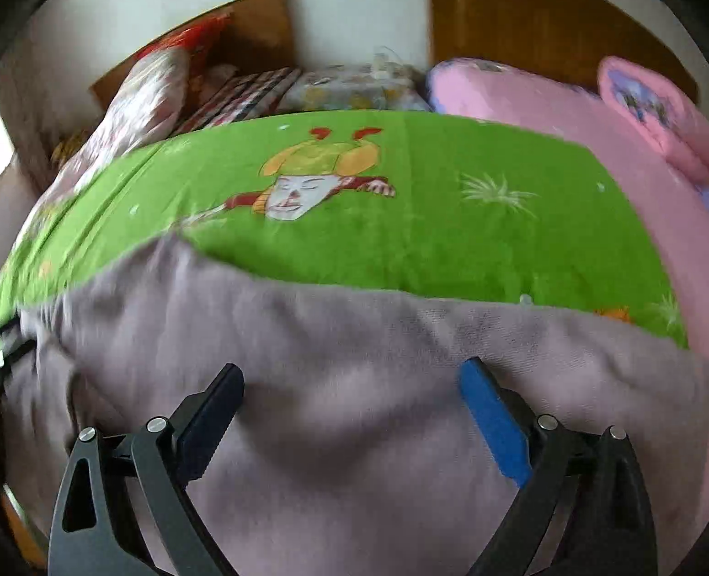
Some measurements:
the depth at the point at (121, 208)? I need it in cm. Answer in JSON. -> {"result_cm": 22.0}
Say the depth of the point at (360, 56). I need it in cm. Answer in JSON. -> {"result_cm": 98.0}
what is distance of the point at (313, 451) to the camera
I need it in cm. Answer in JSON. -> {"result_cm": 9.5}
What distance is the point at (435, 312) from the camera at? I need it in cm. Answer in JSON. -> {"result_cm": 12.6}
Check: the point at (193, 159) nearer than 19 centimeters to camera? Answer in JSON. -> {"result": false}
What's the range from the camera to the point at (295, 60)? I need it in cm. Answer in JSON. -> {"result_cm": 100.0}
